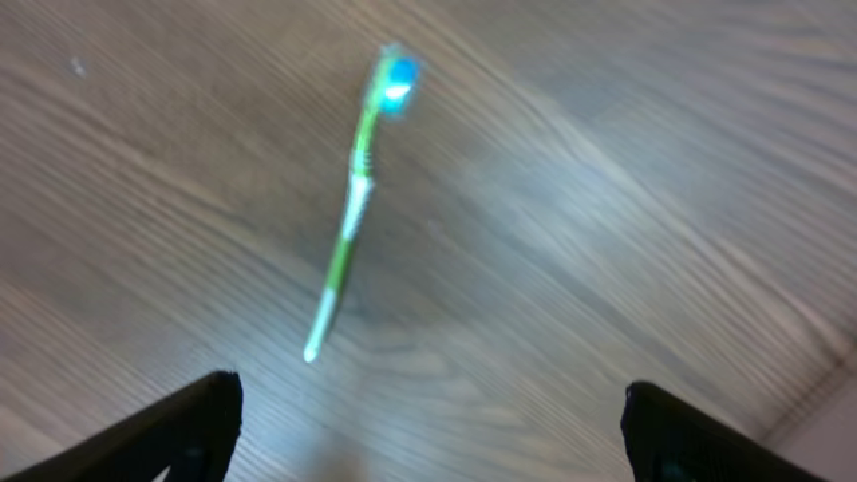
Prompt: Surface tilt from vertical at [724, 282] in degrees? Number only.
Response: 90

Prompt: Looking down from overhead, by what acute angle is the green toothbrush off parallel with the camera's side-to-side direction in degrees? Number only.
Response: 70

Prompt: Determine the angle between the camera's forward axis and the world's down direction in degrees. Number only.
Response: 8

